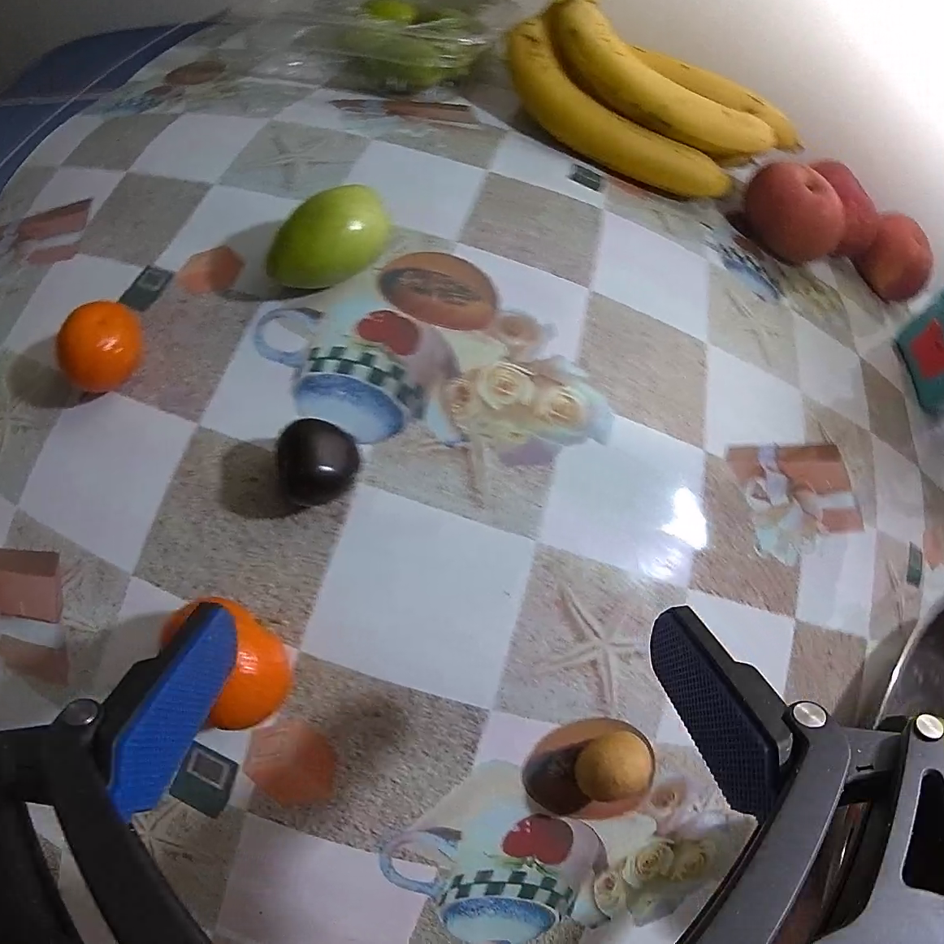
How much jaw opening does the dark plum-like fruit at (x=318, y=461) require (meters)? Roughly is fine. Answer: about 0.03 m
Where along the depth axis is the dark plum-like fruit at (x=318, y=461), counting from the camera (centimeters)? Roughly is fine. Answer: about 15 cm
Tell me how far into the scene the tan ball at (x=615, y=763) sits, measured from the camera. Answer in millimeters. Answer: about 132 mm
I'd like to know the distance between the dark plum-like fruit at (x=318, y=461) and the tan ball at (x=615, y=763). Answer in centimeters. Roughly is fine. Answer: about 14 cm
